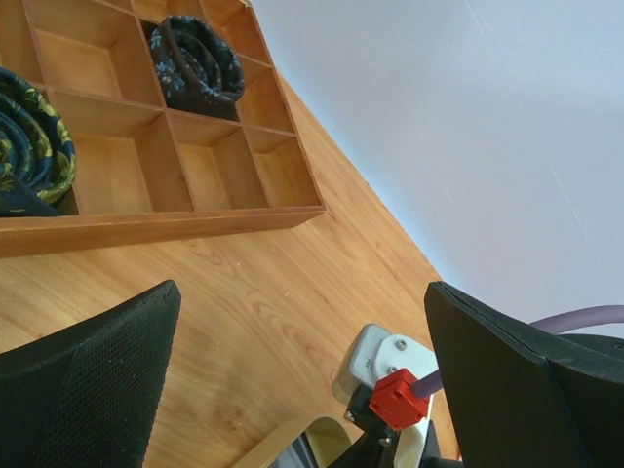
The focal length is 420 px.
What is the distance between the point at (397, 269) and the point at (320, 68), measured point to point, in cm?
I get 31.4 centimeters.

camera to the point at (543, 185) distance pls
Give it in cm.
Depth: 64.1 centimeters.

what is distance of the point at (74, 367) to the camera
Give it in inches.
About 3.2 inches.

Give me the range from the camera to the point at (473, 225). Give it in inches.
Depth: 28.1 inches.

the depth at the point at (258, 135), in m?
About 0.422 meters.

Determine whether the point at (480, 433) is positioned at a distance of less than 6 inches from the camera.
Yes.

